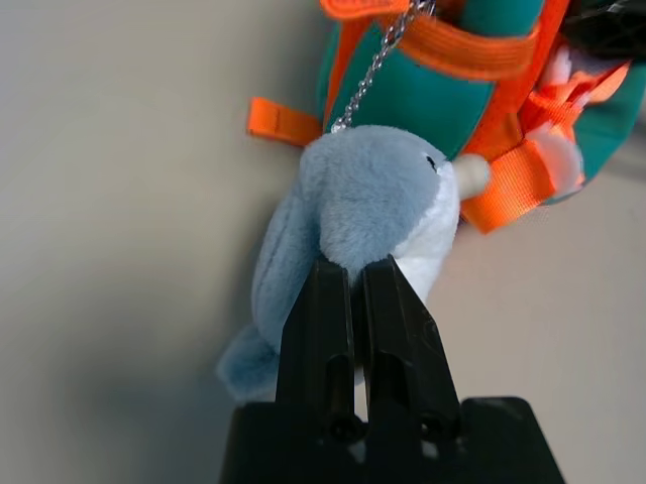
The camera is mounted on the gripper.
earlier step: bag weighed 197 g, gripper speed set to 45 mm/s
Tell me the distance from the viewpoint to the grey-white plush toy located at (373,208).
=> 11.5 cm
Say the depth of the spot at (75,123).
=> 18.7 cm
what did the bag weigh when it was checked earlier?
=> it weighed 197 g.
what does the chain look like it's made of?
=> silvery metal
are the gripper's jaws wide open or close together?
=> they're close together, with just a narrow gap between the tips.
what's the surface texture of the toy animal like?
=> it looks soft and fuzzy, with short fur.
